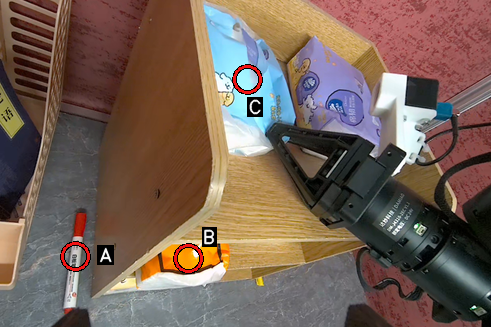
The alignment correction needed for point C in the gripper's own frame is 0.026 m right and 0.043 m up.
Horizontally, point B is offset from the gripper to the left.
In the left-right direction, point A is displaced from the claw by 0.227 m left.
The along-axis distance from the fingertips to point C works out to 0.195 m.
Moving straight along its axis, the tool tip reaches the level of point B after 0.151 m.
